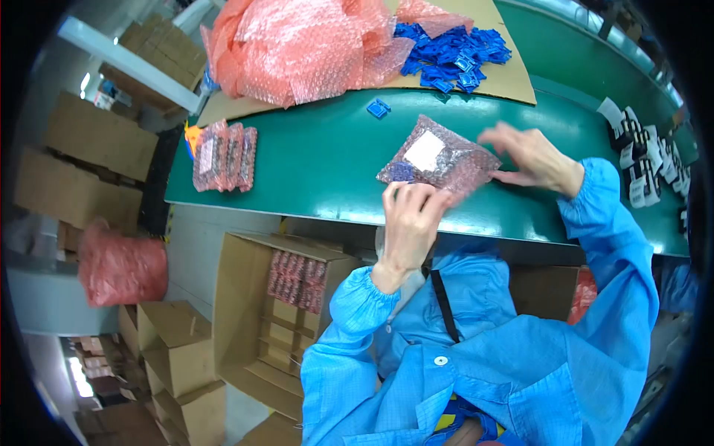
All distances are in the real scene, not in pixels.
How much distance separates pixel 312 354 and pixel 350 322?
0.087 m

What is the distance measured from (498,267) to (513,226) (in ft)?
0.870

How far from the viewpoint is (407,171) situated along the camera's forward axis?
1.025 ft

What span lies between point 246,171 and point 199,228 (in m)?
1.420

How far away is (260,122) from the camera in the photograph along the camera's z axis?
1.453 feet

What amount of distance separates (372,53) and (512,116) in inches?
11.39

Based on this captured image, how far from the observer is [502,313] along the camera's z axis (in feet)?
1.318

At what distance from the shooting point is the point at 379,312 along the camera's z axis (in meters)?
0.305

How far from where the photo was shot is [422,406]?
177 millimetres

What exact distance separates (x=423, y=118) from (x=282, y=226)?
3.701 feet

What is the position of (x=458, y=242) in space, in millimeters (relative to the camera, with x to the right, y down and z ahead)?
(261, 55, 536)

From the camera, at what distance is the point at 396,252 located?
0.299 meters

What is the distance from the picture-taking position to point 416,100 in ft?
1.193

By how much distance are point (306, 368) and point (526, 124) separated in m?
0.555

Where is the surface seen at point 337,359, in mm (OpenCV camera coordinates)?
(-26, 209, 301)

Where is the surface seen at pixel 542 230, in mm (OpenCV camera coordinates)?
(298, 14, 276)

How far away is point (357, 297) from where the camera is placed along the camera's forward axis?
311mm

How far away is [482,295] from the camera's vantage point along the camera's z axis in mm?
449
